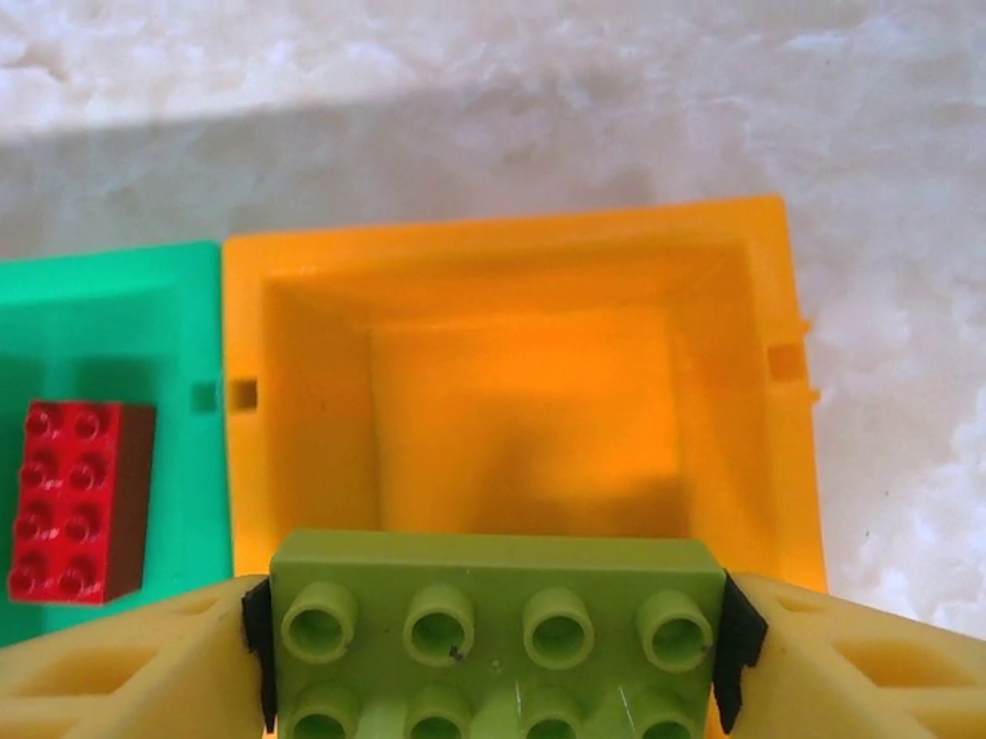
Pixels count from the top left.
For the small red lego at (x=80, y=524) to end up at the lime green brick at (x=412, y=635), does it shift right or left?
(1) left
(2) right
(2)
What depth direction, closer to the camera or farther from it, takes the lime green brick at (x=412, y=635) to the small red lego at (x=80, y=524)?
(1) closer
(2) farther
(2)
